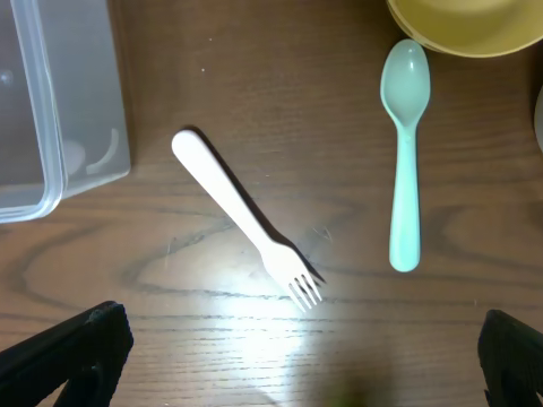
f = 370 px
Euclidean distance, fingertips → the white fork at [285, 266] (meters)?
0.184m
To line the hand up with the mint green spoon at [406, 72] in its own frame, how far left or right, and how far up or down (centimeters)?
right: 7.0cm, up: 4.8cm
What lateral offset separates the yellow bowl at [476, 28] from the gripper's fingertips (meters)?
right: 0.114m
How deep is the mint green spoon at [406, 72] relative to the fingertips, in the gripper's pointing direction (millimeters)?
185mm
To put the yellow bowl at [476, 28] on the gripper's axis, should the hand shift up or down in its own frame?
up
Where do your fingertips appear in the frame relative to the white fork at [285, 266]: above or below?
below
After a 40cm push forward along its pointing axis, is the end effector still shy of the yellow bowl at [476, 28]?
no
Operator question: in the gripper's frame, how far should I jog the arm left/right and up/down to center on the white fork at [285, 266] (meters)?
left: 0.011m, down: 0.089m
